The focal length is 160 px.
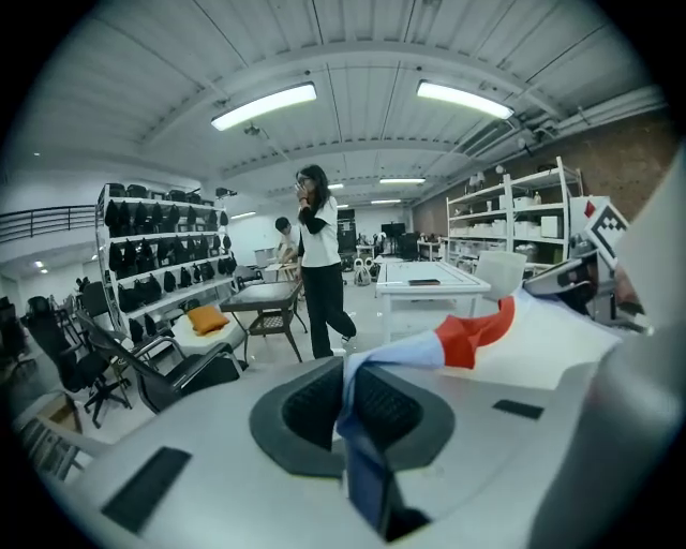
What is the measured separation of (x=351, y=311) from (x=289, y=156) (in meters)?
3.133

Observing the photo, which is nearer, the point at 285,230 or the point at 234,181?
the point at 285,230

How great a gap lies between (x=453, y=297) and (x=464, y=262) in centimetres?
328.3

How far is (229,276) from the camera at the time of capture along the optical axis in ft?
8.546

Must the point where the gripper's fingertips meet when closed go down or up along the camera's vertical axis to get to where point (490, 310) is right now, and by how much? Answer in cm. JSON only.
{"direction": "down", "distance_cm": 22.3}

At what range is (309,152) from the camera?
261.7 cm

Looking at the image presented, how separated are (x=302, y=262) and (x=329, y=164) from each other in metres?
3.381

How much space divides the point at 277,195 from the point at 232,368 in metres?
4.800

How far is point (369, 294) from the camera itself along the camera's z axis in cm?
301.4

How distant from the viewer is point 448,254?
388.5cm

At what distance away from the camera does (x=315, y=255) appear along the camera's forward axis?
1.106 metres

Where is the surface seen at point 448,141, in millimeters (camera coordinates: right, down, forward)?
(2003, -2641, 2267)

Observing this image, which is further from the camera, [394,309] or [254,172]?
[254,172]

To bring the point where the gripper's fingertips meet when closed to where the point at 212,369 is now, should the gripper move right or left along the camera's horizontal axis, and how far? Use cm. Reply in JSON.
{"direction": "left", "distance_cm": 75.3}

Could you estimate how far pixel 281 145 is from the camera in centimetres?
233.8

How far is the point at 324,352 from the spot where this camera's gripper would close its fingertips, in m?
1.336

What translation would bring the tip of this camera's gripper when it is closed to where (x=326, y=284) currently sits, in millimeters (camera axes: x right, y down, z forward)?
(-146, 7, 1030)

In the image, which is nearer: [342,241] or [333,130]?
[333,130]

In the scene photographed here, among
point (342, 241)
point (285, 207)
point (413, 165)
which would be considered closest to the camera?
point (413, 165)

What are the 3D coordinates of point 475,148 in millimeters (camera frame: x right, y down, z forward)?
(2371, -2342, 1995)

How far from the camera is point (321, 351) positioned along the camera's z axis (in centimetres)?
128.5

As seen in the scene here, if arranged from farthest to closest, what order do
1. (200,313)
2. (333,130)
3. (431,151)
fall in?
(431,151)
(333,130)
(200,313)

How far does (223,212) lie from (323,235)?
8.353ft

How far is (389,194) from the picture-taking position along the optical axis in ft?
14.833

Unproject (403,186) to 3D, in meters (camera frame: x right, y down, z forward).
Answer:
(1.761, -2.754, 4.389)

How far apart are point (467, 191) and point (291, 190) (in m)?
4.582

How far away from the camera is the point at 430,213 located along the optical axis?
475.9 cm
